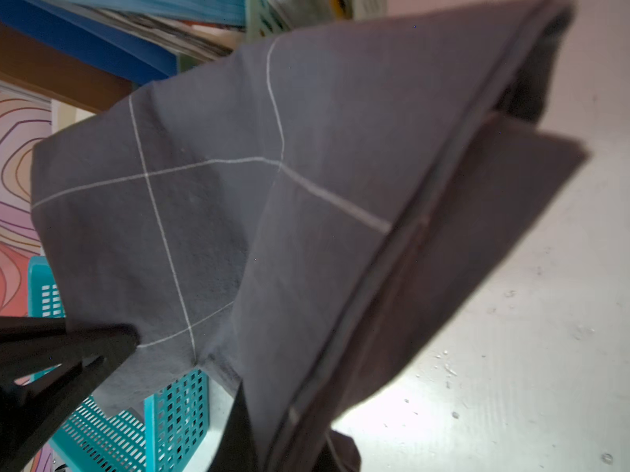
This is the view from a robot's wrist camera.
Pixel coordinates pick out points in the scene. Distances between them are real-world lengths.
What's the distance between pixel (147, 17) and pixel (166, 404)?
About 316 mm apart.

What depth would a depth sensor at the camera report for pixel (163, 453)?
Around 251 mm.

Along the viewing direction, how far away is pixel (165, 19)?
Depth: 165 mm.

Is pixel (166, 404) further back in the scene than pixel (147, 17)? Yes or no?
yes

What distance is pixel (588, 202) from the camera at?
About 196 mm from the camera.

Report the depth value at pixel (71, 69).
It's roughly 204 mm from the lens.

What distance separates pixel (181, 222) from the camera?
About 144 mm from the camera.

